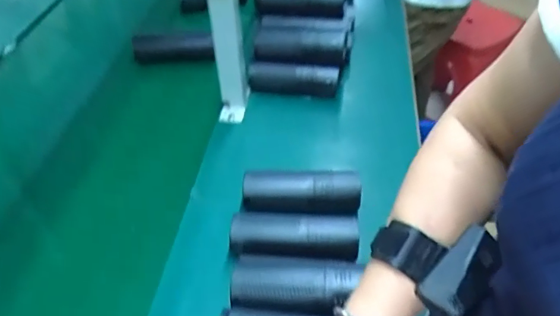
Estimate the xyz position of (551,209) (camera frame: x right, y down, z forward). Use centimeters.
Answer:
(11.9, 2.2, 19.5)

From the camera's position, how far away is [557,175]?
0.647ft

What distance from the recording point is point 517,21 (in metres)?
1.679

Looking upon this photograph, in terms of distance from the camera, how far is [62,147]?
1.643m

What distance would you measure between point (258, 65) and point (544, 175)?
67.3 centimetres

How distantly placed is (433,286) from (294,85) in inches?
22.90

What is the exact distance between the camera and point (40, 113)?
1.671m

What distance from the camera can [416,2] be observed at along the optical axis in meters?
1.218

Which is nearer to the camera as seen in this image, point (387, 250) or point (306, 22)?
point (387, 250)

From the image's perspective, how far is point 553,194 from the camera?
0.197 metres

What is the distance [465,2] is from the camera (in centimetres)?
126.0

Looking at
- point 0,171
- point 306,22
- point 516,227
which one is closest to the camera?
point 516,227

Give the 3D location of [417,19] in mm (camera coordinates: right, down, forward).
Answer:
(376, -377, 1229)

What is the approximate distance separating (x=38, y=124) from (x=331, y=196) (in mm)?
1370

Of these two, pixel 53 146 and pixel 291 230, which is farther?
pixel 53 146

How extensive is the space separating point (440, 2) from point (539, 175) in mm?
1154

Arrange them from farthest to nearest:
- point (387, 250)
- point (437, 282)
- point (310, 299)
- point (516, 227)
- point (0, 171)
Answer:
point (0, 171) → point (310, 299) → point (387, 250) → point (437, 282) → point (516, 227)

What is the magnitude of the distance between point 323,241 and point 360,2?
0.757 metres

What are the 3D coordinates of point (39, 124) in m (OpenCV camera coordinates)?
(-0.851, -0.118, 1.640)

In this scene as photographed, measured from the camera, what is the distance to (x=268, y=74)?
0.837 meters

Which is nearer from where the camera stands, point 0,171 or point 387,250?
point 387,250

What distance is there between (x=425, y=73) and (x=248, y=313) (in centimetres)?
130.9

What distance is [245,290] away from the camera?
47.3cm
